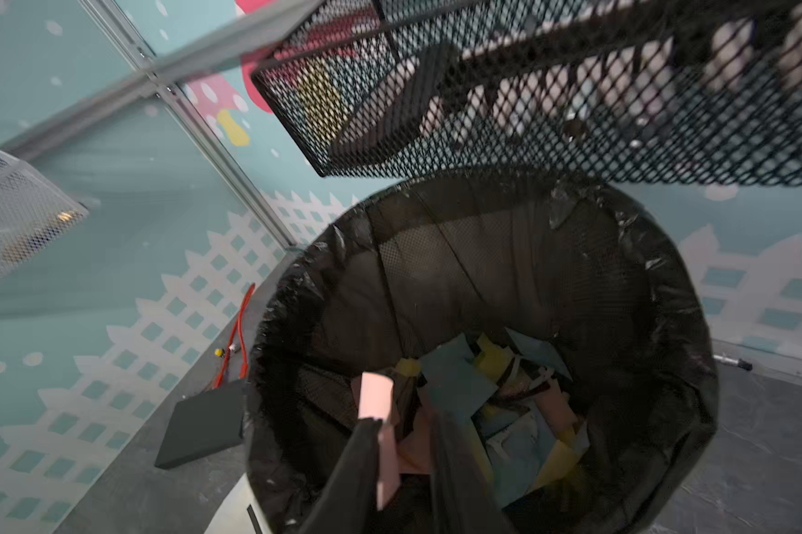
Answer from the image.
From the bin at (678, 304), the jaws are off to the left as seen in the photo.
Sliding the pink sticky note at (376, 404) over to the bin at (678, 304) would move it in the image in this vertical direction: up.
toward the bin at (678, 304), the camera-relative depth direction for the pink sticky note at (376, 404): farther
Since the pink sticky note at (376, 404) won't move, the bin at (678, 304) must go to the left in the image to meet it.
